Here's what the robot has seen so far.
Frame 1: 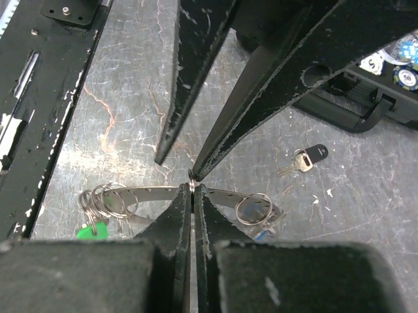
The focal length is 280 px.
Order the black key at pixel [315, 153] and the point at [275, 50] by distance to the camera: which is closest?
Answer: point at [275, 50]
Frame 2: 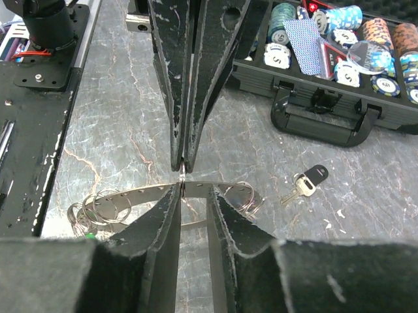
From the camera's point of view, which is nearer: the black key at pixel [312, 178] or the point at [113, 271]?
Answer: point at [113, 271]
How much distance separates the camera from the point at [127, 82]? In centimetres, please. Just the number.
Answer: 41.8
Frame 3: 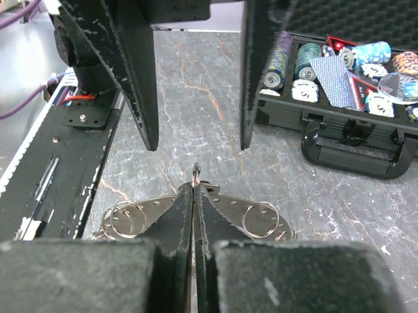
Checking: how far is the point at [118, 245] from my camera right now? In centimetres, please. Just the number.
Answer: 3.3
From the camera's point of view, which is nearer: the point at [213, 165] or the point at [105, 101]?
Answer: point at [213, 165]
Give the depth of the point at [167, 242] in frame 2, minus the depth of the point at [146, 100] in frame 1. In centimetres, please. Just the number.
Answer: -29.4
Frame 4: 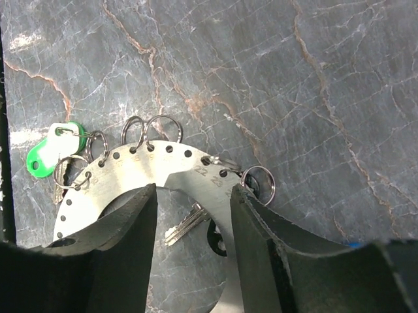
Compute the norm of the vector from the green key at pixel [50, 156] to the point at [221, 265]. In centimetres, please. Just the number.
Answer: 13.1
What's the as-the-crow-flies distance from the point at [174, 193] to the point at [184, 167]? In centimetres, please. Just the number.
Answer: 1.7
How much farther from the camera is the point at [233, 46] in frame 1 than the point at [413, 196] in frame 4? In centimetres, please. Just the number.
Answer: 28.4
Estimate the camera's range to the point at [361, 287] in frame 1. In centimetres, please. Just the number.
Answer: 3.1
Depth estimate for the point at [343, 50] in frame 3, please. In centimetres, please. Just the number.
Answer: 46.5
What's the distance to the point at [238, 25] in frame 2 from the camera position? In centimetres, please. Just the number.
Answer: 12.2
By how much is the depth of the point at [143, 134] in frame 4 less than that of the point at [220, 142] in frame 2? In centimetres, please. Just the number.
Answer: 21.0
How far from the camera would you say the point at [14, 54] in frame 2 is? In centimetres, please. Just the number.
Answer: 41.4
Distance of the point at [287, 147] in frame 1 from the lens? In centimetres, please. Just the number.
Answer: 39.5
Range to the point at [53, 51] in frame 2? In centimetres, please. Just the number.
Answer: 41.0
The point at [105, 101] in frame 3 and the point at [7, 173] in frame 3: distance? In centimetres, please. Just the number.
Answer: 17.9
